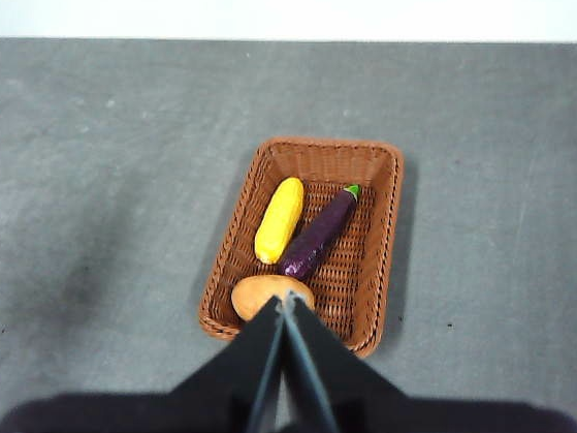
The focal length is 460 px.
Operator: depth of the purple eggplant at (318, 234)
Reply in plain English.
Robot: The purple eggplant at (318, 234) is at a depth of 0.544 metres.
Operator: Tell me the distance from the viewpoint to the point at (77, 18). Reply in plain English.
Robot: The point at (77, 18) appears at a camera distance of 0.921 metres.
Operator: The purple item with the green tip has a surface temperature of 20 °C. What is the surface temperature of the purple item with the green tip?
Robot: 20 °C
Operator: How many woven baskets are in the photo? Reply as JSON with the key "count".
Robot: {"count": 1}
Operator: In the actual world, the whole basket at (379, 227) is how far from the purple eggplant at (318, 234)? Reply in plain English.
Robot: A string stretched from the whole basket at (379, 227) to the purple eggplant at (318, 234) would measure 0.070 metres.
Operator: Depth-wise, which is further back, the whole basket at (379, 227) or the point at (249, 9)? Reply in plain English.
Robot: Between the whole basket at (379, 227) and the point at (249, 9), the greater distance from the camera belongs to the point at (249, 9).
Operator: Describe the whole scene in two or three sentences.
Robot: A brown woven basket sits on a dark grey surface, holding a long yellow item, a dark purple eggplant with a green tip, and a rounded tan item. The dark, blurry tips of a gripper reach in from the bottom edge. A bright white strip runs along the top of the view.
